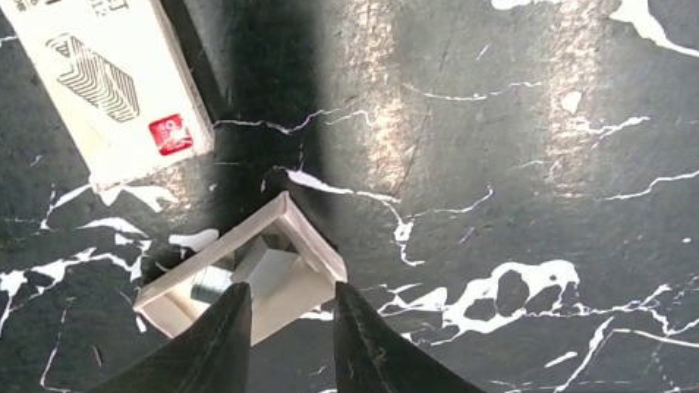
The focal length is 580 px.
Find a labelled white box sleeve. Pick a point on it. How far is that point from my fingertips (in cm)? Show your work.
Where the fingertips would meet: at (291, 296), depth: about 14.9 cm
Labelled white box sleeve: at (79, 0), depth: about 12.0 cm
Ahead = object depth - fingertip depth = 12.0 - 14.9 = -2.9 cm
Right of the fingertips: about -4.4 cm
Down from the fingertips: about -6.6 cm
Distance = sqrt(ahead^2 + right^2 + down^2) = sqrt((-2.9)^2 + (-4.4)^2 + (-6.6)^2) = 8.4 cm
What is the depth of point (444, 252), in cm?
17.4
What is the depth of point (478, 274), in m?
0.18
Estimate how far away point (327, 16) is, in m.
0.14
